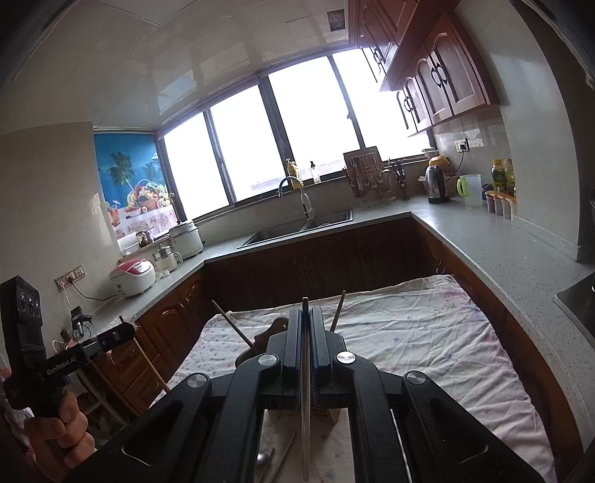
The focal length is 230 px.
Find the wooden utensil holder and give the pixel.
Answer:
[271, 332]

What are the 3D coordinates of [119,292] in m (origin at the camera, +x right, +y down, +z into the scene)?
(-1.251, 0.259, 1.180)

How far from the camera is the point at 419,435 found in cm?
4.3

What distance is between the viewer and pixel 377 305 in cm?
58.2

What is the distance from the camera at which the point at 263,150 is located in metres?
1.97

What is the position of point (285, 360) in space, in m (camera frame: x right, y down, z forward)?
(-0.006, 0.039, 0.079)

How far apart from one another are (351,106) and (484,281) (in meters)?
1.83

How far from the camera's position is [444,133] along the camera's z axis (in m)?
1.38

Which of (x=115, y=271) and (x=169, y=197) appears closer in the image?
(x=115, y=271)

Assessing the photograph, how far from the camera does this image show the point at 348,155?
1.57 metres

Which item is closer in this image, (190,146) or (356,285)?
(356,285)

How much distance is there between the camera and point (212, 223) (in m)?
2.15

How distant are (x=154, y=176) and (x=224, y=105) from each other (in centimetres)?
103.7

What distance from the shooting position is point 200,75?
1.36 meters

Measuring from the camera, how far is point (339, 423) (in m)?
0.30

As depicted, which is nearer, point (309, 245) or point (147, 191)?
point (309, 245)

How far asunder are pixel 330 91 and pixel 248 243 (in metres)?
1.53

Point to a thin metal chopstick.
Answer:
[305, 408]

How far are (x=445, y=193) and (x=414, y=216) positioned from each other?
0.28 metres
